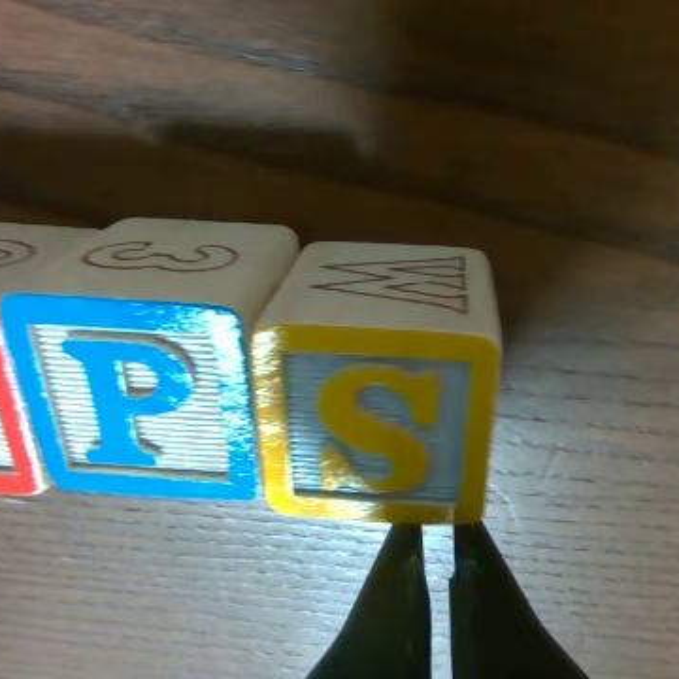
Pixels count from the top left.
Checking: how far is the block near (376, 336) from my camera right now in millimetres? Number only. 72
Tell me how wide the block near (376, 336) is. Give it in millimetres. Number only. 29
